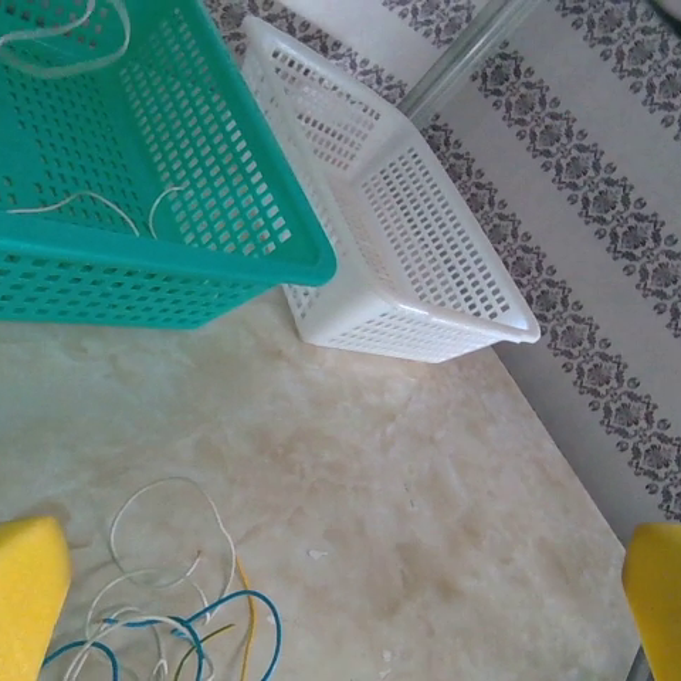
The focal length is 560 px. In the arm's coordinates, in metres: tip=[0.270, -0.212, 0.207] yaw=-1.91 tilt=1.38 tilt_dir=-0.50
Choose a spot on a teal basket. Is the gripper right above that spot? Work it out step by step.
Teal basket: at (169, 117)
Where the gripper would land: below the image
Offset right in the image ~ -0.068 m
Offset up in the image ~ 0.396 m
Image right, in the arm's axes = (cos(yaw), sin(yaw)) = (cos(-1.91), sin(-1.91)) = (-0.333, -0.943)
Image up, in the arm's axes = (-sin(yaw), cos(yaw)) = (0.943, -0.333)
Move = offset right * image right + offset up * image up = -0.068 * (-0.333, -0.943) + 0.396 * (0.943, -0.333) = (0.396, -0.068) m
Goal = tip + move = (0.270, -0.212) + (0.396, -0.068) = (0.666, -0.280) m
Length of the move = sqrt(0.396**2 + (-0.068)**2) = 0.402 m
Lined up (within 0.02 m)? 0.402 >= 0.02, so no
